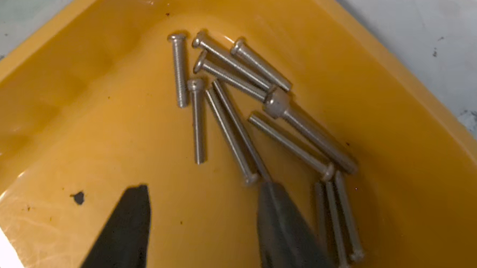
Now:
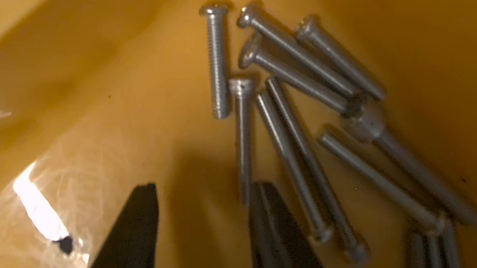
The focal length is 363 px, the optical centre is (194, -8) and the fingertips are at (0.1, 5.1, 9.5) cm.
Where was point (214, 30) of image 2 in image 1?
[176, 50]
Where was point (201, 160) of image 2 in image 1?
[170, 136]
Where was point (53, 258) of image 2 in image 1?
[70, 208]
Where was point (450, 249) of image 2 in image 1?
[340, 191]
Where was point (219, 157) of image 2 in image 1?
[182, 133]
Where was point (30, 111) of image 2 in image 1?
[56, 106]
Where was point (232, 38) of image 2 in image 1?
[189, 54]
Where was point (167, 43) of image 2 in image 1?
[146, 59]
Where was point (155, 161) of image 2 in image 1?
[139, 138]
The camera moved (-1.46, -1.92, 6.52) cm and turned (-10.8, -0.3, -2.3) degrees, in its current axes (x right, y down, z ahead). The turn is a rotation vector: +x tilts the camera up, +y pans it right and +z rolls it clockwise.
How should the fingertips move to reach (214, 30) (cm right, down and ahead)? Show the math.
In image 1: (176, 50)
Lens distortion: small
Without the rotation = (176, 50) rotated by (10.8, 0.3, 2.3) degrees = (177, -20)
Disparity in y = -20 − 30 = -50 px
Pixels from centre = -20 − (-8) = -12 px
Depth = (focal length × move down − pixels from centre × move ahead) / disparity = (363 × (-1.92) − (-12) × 6.52) / (-50) = (-696.96 − (-78.24)) / (-50) = -618.72 / (-50) = 12.4 cm
Right of the camera = (x − centre x) × depth / focal length = (214 − 194) × 12.4 / 363 = 0.7 cm
Down from the camera = (y − centre y) × depth / focal length = (30 − (-8)) × 12.4 / 363 = 1.3 cm
From the fingertips = (right, down, depth) − fingertips = (0.7, 1.3, 12.4) − (0.1, 5.1, 9.5) = (0.6, -3.8, 2.9) cm
Would the fingertips close on that exact spot? no
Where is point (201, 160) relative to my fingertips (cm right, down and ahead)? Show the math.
In image 1: (170, 136)
Lens distortion: small
Without the rotation = (170, 136) rotated by (10.8, 0.3, 2.3) degrees = (169, 61)
Disparity in y = 61 − 160 = -99 px
Pixels from centre = 61 − (-8) = 69 px
Depth = (focal length × move down − pixels from centre × move ahead) / disparity = (363 × (-1.92) − 69 × 6.52) / (-99) = (-696.96 − 449.88) / (-99) = -1146.84 / (-99) = 11.6 cm
Right of the camera ≈ 0.2 cm
Down from the camera ≈ 5.0 cm
From the fingertips = (right, down, depth) − fingertips = (0.2, 5.0, 11.6) − (0.1, 5.1, 9.5) = (0.1, -0.1, 2.1) cm
Would the fingertips close on that exact spot? no
